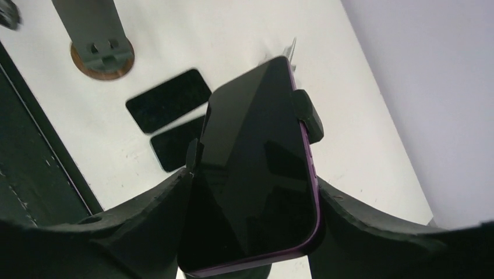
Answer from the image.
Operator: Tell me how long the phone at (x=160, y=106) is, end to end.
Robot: About 14.3 cm, I think.
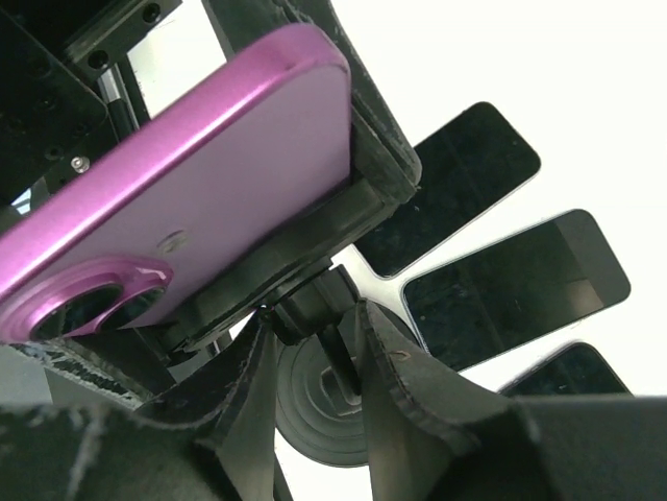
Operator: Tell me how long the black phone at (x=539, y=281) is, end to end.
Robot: About 14.6 cm, I think.
